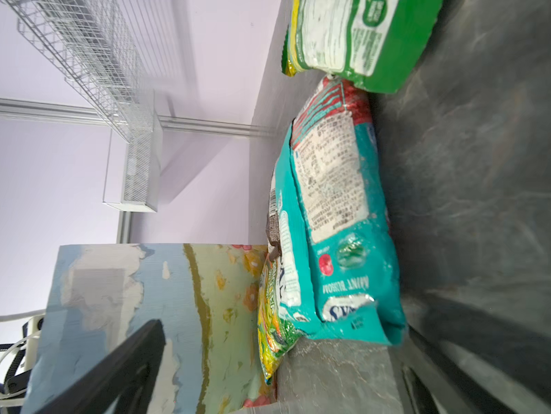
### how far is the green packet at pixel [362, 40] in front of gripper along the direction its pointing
around 0.058 m

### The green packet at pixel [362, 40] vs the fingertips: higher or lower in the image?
higher

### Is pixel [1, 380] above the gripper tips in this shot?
no

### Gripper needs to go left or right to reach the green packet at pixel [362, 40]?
right

